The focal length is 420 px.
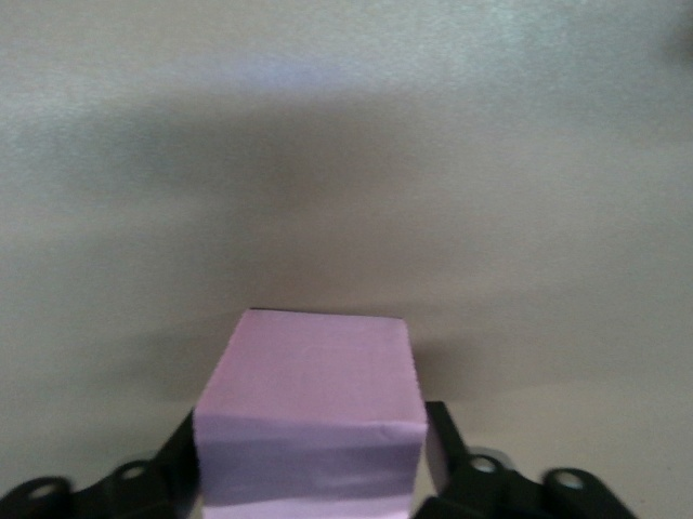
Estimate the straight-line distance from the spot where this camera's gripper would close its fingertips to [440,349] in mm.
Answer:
54

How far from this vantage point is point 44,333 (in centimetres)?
17.1

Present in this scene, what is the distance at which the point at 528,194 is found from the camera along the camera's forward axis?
145 mm

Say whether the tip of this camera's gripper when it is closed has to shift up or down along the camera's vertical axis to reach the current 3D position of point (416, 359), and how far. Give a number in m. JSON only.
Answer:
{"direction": "up", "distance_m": 0.019}

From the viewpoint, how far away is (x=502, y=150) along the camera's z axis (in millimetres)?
140

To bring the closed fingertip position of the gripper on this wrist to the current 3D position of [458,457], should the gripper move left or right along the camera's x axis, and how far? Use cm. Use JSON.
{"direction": "right", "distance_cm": 4.1}

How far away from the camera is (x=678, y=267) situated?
0.15 meters

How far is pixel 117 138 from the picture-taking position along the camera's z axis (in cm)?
14.1

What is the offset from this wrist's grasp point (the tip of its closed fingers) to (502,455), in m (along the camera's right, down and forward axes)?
(0.081, 0.029, 0.026)

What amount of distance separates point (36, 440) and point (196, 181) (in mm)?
152

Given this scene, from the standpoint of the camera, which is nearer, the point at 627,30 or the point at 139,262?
the point at 627,30

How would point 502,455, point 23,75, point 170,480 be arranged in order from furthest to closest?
point 502,455
point 23,75
point 170,480

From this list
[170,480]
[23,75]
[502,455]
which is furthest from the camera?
[502,455]

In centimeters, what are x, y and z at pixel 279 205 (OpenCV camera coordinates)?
(-2.5, -2.0, 14.9)

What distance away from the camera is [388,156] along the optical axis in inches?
5.57

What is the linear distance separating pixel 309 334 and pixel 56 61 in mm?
121

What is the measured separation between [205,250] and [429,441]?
0.10m

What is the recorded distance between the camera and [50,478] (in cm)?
10.4

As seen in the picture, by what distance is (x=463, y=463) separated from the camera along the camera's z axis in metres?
0.11

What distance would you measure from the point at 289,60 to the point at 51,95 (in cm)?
8.0

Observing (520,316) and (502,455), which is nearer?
(520,316)

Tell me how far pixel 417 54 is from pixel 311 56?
33 millimetres

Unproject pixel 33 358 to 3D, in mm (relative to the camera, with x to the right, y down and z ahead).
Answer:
(-134, 41, 176)

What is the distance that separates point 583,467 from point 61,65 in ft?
0.86

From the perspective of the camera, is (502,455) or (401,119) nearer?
(401,119)

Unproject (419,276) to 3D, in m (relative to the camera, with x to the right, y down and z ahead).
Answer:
(0.026, 0.006, 0.157)

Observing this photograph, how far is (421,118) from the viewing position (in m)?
0.14
